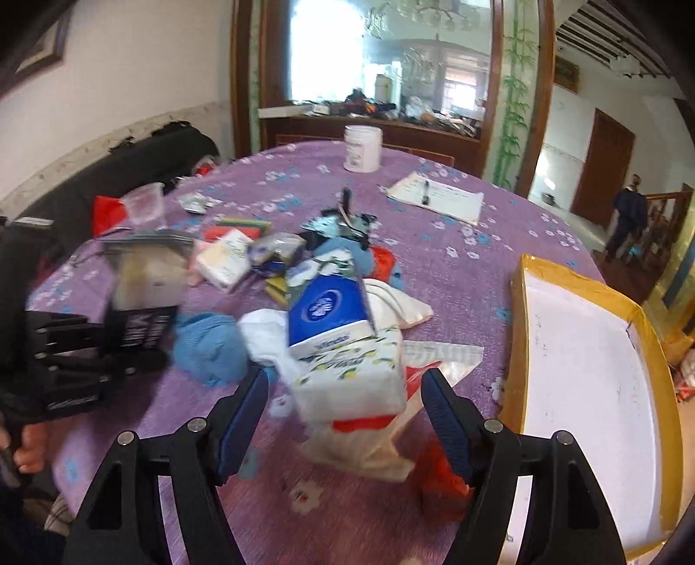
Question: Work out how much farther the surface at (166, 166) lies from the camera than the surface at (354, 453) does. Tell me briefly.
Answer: Around 37.5in, I think.

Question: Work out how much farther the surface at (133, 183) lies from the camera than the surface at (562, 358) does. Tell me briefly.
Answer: Around 28.9in, I think.

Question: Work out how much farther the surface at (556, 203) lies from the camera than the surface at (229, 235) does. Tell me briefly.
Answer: Around 115.8in, I think.

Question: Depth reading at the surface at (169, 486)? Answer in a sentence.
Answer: It's roughly 4.3in from the lens.

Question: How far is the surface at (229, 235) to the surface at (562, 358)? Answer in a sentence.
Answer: It comes to 14.8in.

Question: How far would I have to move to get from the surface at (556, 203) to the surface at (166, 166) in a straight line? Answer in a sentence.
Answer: I'd say 201.7in.

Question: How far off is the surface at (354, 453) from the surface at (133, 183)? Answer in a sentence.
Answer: The distance is about 58.4in.

